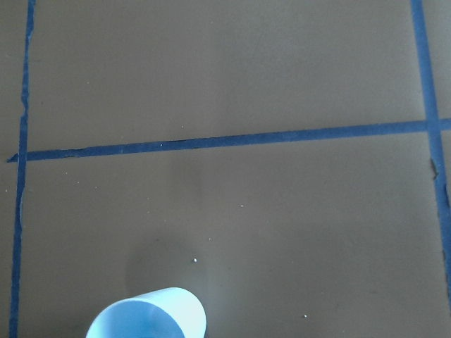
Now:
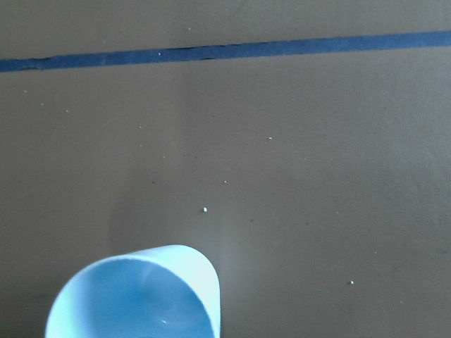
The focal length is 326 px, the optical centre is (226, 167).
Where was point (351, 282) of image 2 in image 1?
[305, 316]
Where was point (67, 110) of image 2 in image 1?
[95, 187]
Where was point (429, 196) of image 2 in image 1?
[361, 248]
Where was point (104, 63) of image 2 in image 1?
[122, 152]
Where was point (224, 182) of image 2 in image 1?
[209, 239]
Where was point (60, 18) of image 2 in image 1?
[91, 120]
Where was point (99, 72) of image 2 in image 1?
[119, 158]
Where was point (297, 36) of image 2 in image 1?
[259, 131]
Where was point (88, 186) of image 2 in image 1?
[110, 243]
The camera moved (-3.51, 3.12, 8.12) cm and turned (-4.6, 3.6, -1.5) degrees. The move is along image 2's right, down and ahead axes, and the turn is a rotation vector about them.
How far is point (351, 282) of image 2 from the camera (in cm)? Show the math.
In image 1: (305, 316)
Lens distortion: small
Corrected for the turn = (305, 316) rotated by (4.6, -3.6, 1.5) degrees = (278, 285)
Parallax in x = 278 - 351 = -73 px
Pixels from centre = 278 - 226 = 52 px
Depth = (focal length × move right - pixels from centre × move ahead) / parallax = (326 × (-3.51) - 52 × 8.12) / (-73) = (-1144.26 - 422.24) / (-73) = -1566.5 / (-73) = 21.5 cm
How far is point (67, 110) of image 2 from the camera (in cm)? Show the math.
In image 1: (95, 187)
Lens distortion: small
Corrected for the turn = (95, 187) rotated by (4.6, -3.6, 1.5) degrees = (71, 157)
Parallax in y = 157 - 110 = 47 px
Pixels from centre = 157 - 167 = -10 px
Depth = (focal length × move down - pixels from centre × move ahead) / parallax = (326 × 3.12 - (-10) × 8.12) / 47 = (1017.12 - (-81.2)) / 47 = 1098.32 / 47 = 23.4 cm
